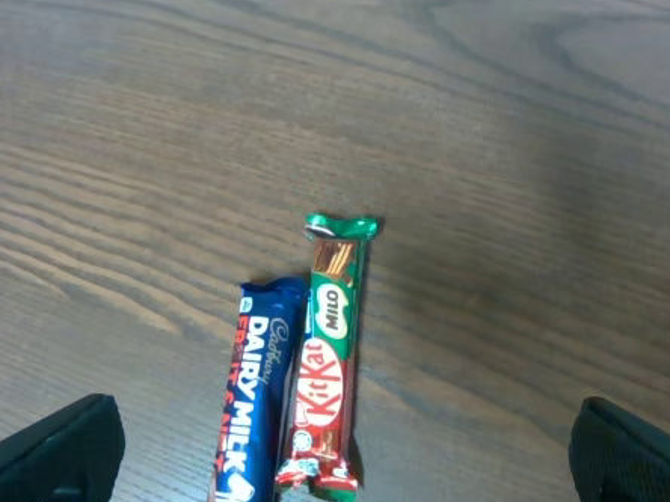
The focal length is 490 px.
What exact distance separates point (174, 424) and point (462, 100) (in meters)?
0.251

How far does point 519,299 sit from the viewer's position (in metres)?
0.260

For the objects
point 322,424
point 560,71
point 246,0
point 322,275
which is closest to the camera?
point 322,424

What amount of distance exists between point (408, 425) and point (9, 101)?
1.104 feet

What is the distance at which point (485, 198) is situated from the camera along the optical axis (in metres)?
0.281

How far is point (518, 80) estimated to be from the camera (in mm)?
305

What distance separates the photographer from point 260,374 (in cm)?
23.8

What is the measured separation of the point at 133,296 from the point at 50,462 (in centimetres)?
21.9

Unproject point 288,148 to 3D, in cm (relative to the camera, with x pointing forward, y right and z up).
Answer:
(30.4, -2.8, 6.4)

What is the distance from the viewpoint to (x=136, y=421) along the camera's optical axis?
0.850ft

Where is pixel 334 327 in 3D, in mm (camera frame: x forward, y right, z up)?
(244, 0, -38)

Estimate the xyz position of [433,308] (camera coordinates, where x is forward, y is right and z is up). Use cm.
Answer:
(26.3, 5.3, -3.1)

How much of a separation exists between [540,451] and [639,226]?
0.134 meters

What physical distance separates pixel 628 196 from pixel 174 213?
0.264 metres

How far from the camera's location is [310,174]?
0.974 ft

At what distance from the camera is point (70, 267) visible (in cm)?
29.2

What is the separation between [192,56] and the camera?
33.6 centimetres

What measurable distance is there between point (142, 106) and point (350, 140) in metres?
0.142

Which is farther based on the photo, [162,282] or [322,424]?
[162,282]

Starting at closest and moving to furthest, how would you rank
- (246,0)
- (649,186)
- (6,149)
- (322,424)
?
(322,424) < (649,186) < (6,149) < (246,0)

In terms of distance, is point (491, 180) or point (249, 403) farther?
point (491, 180)

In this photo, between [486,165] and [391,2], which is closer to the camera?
[486,165]

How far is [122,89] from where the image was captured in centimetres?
33.2
